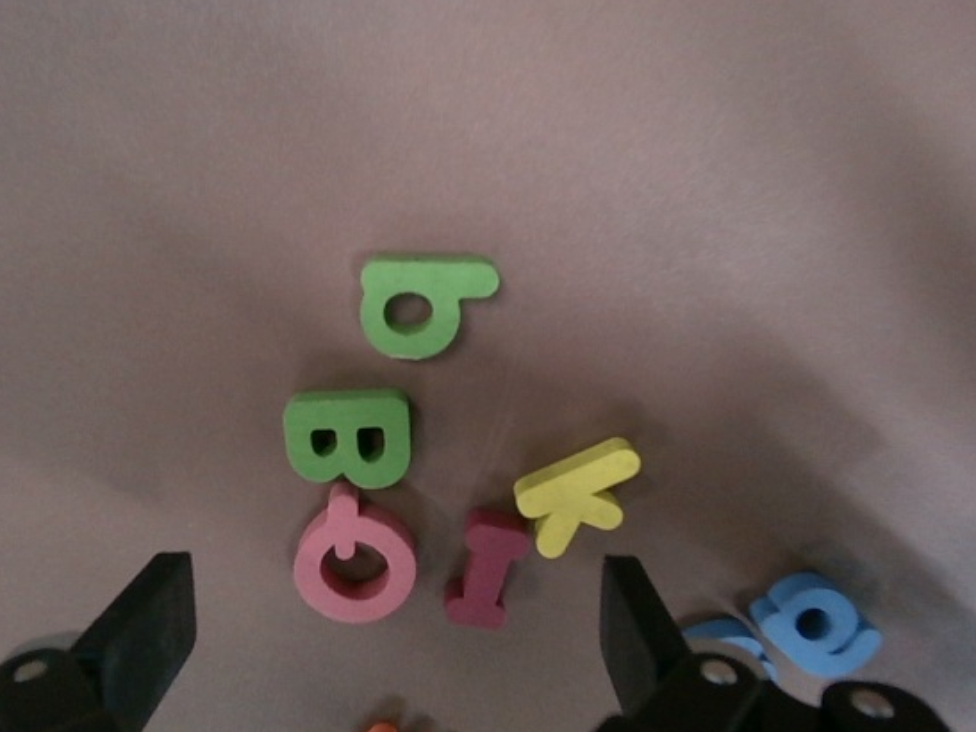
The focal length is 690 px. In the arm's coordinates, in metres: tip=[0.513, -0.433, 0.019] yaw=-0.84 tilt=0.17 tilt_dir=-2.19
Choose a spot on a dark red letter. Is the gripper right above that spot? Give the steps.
Dark red letter: at (486, 566)
Going straight down, the gripper lands at: (399, 551)
Offset right in the image ≈ 0.023 m
Offset up in the image ≈ -0.006 m
Image right, in the arm's axes = (cos(yaw), sin(yaw)) = (cos(-0.84), sin(-0.84)) = (0.667, -0.745)
Image up, in the arm's axes = (-sin(yaw), cos(yaw)) = (0.745, 0.667)
Move = offset right · image right + offset up · image up = 0.023 · (0.667, -0.745) + (-0.006) · (0.745, 0.667) = (0.011, -0.021) m
New position = tip + move = (0.513, -0.433) + (0.011, -0.021) = (0.524, -0.454) m
Distance to move = √(0.011² + (-0.021)²) = 0.024 m
Lined up (within 0.02 m)? 0.024 ≥ 0.02, so no
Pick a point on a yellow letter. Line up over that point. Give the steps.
Yellow letter: at (575, 497)
Going straight down, the gripper lands at: (399, 551)
Offset right in the image ≈ 0.046 m
Offset up in the image ≈ 0.014 m
Image right, in the arm's axes = (cos(yaw), sin(yaw)) = (cos(-0.84), sin(-0.84)) = (0.667, -0.745)
Image up, in the arm's axes = (-sin(yaw), cos(yaw)) = (0.745, 0.667)
Move = offset right · image right + offset up · image up = 0.046 · (0.667, -0.745) + 0.014 · (0.745, 0.667) = (0.041, -0.025) m
New position = tip + move = (0.513, -0.433) + (0.041, -0.025) = (0.554, -0.458) m
Distance to move = √(0.041² + (-0.025)²) = 0.048 m
Lined up before moving (within 0.02 m)? 0.048 ≥ 0.02, so no
